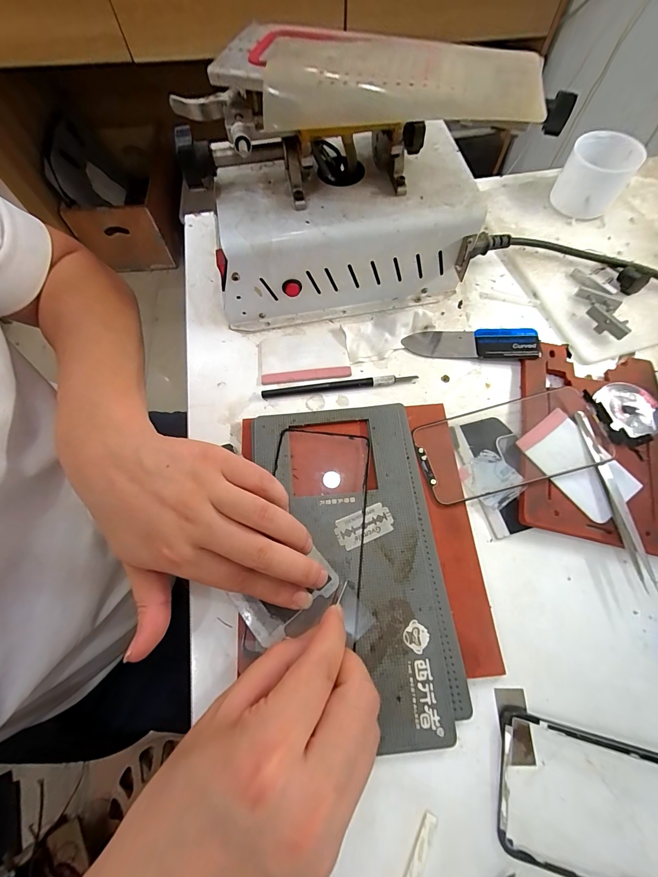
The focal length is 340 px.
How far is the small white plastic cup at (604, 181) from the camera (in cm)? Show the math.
Edge pixels: (622, 133), (564, 216)
True size across the line of sight ~ 10.6 cm
Size in pixels = sqrt((622 - 564)**2 + (216 - 133)**2) = 101 px
Distance = focal length * true size / size in pixels = 340 * 10.6 / 101 = 35.7 cm
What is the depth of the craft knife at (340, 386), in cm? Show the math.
Edge pixels: (261, 394), (418, 377)
True size across the line of sight ~ 14.0 cm
Size in pixels = sqrt((418 - 261)**2 + (394 - 377)**2) = 158 px
Distance = focal length * true size / size in pixels = 340 * 14.0 / 158 = 30.1 cm
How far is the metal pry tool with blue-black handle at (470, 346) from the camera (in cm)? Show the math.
Edge pixels: (401, 344), (540, 344)
True size across the line of sight ~ 12.8 cm
Size in pixels = 540 - 401 = 139 px
Distance = focal length * true size / size in pixels = 340 * 12.8 / 139 = 31.3 cm
